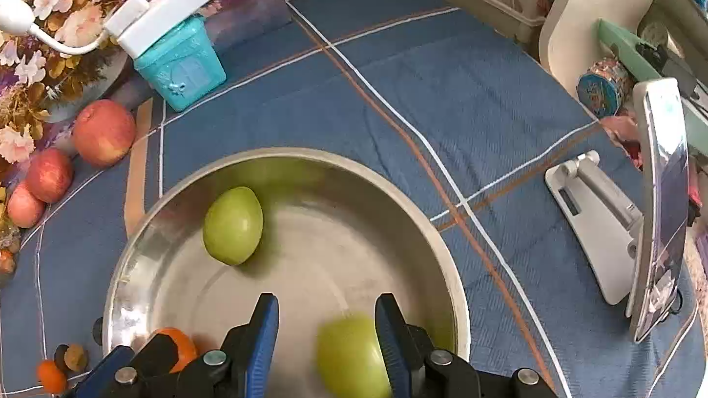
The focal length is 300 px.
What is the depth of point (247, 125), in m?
0.245
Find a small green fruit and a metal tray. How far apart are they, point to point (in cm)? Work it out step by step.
Small green fruit: at (234, 216), depth ≈ 17.8 cm
Metal tray: at (345, 238), depth ≈ 18.9 cm
Offset in the image plane ≈ 7.0 cm
Depth offset = 18.9 - 17.8 = 1.1 cm
Straight-line distance = √(offset in the image plane² + depth offset²) = √(7.0² + 1.1²) = 7.1 cm
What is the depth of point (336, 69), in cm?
26.0
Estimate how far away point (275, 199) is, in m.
0.204
